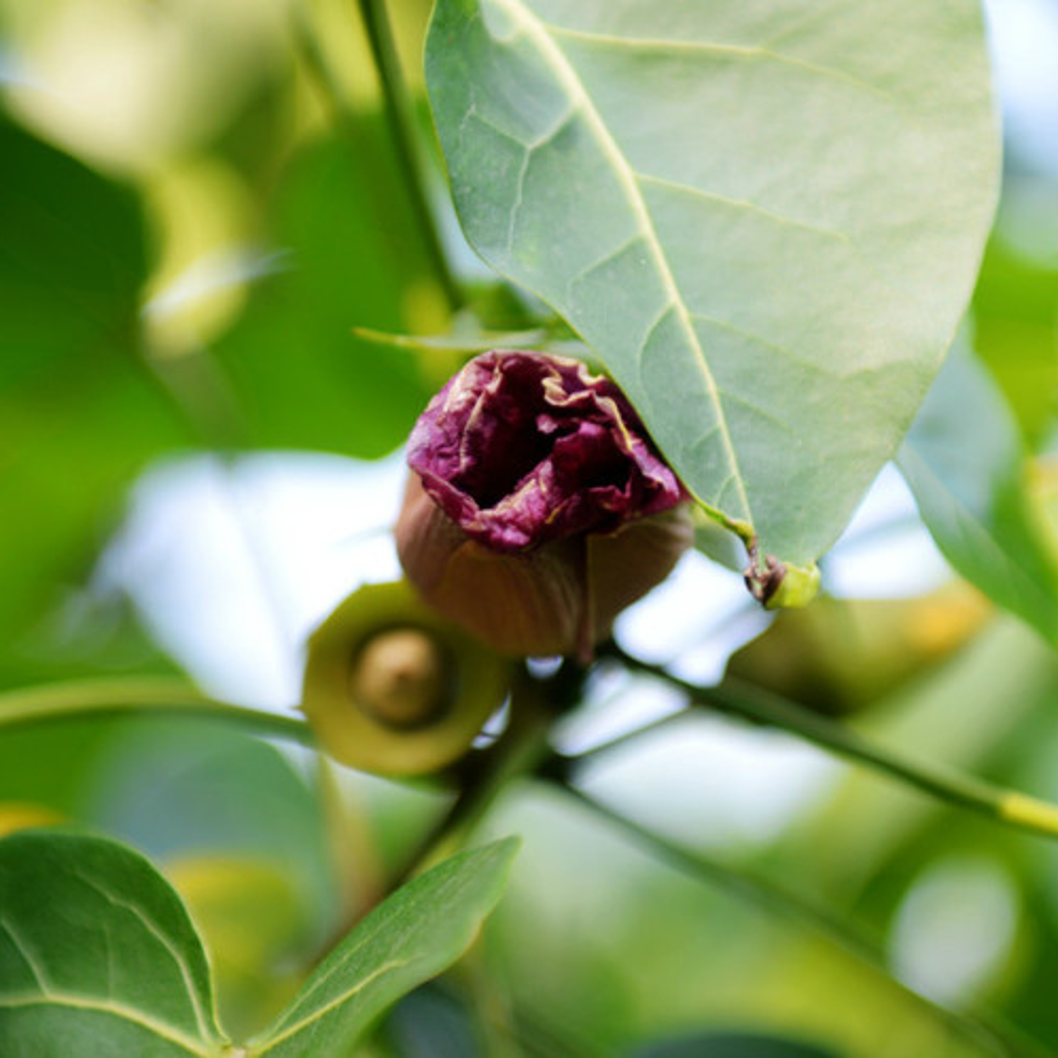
Which one is closer to the lens, the surface at x=244, y=191 or the flower bud seen at x=537, y=505, in this image?
a: the surface at x=244, y=191
b: the flower bud seen at x=537, y=505
b
Please report the distance between the lens and the surface at x=651, y=484.
a: 9 centimetres
b: 20 centimetres
c: 4 centimetres
d: 2 centimetres
b
Distance of the green seed pod seen at x=397, y=683 from the lens?
a: 46 centimetres
b: 13 centimetres
c: 24 centimetres
c
What's the straight distance from the green seed pod seen at x=397, y=683 over to the flower bud seen at x=537, y=505?
a: 5 centimetres
b: 10 centimetres
c: 22 centimetres
a
How far is the surface at x=537, y=172 from where the picture was taken?
a: 10 centimetres
b: 7 centimetres
c: 14 centimetres
d: 21 centimetres
d
